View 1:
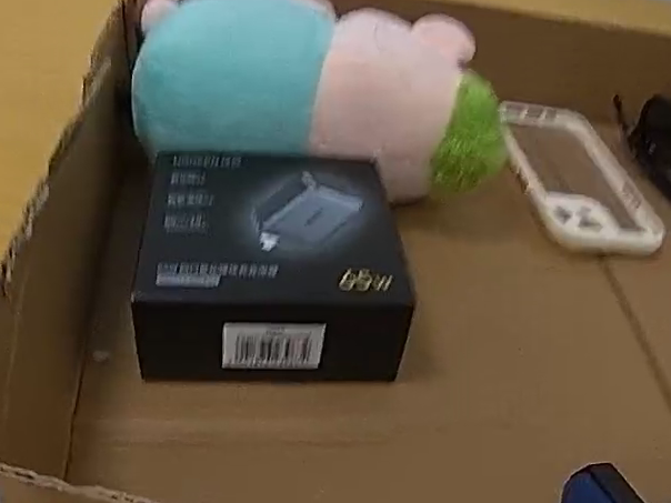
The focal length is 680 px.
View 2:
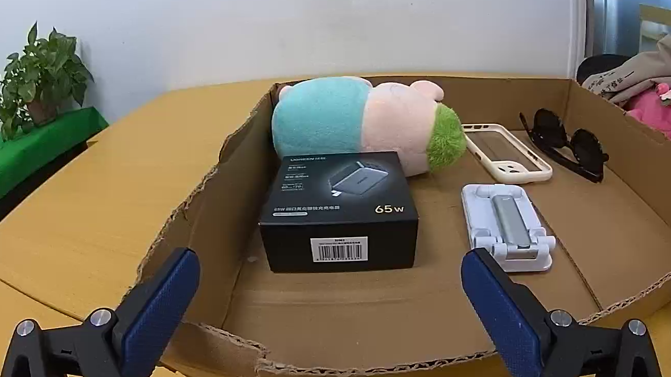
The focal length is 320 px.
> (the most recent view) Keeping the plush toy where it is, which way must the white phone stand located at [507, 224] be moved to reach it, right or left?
Left.
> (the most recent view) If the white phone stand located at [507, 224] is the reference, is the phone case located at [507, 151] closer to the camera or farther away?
Farther.
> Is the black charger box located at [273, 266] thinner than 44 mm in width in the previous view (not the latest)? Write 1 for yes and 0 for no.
0
